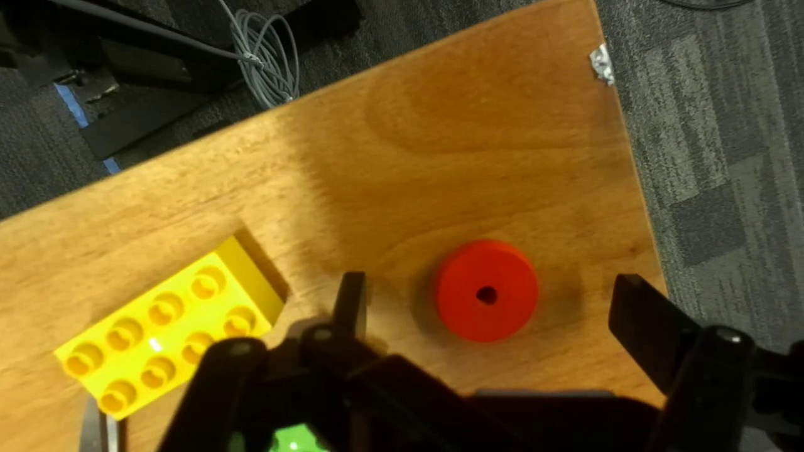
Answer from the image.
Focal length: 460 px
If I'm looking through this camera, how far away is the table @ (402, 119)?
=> The depth at the table is 15.0 cm.
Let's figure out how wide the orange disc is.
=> To fit around the orange disc, the fingers should spread 3.5 cm.
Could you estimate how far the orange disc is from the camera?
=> From where the picture was taken, the orange disc is about 15.5 cm away.
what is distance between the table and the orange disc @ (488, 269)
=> The distance separating the table and the orange disc is roughly 5.8 cm.
